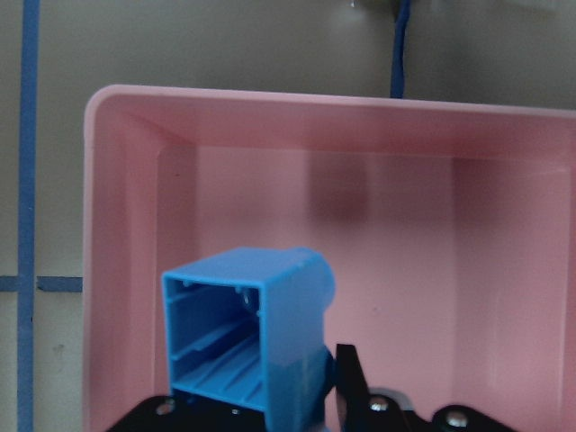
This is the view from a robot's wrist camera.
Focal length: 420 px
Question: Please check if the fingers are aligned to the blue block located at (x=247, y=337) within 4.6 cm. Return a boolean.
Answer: True

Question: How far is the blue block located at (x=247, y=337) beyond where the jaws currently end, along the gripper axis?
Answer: Approximately 1.7 cm

